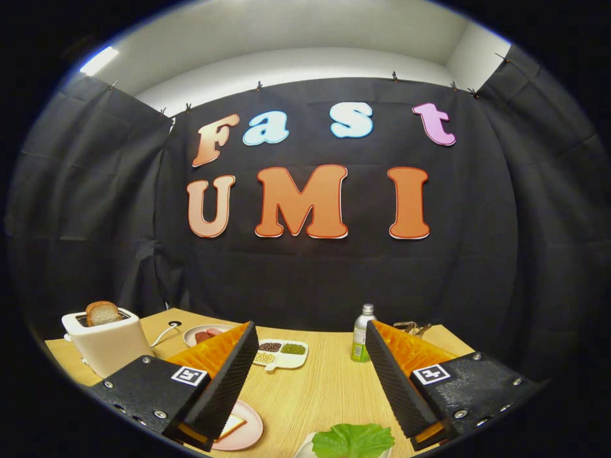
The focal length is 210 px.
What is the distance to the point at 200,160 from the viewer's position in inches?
39.05

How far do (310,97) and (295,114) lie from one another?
15.0 centimetres

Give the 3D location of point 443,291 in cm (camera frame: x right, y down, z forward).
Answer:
(53.7, 27.7, 67.2)

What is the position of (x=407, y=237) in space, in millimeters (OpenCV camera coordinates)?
(372, 34, 715)

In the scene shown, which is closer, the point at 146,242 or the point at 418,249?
the point at 418,249

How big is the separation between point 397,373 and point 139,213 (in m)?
1.312

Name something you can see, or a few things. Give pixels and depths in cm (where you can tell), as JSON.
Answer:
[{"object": "white divided dish", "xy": [282, 352], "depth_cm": 47.5}, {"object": "white toaster", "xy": [108, 343]}, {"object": "small green-labelled bottle", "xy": [359, 335], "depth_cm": 42.6}, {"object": "white tray", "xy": [304, 452]}, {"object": "leafy greens", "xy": [354, 442]}, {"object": "pink plate", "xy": [246, 431]}]

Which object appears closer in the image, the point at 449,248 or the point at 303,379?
the point at 303,379

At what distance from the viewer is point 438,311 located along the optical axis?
669 millimetres

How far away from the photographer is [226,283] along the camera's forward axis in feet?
2.917

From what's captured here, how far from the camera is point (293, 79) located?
0.939 metres

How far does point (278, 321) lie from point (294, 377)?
0.455m

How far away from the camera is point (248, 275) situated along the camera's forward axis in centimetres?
86.0

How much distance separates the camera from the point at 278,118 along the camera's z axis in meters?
0.894

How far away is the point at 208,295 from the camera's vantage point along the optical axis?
923 mm

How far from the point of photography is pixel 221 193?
92.2 centimetres

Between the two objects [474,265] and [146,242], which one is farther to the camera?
[146,242]

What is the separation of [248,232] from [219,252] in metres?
0.184
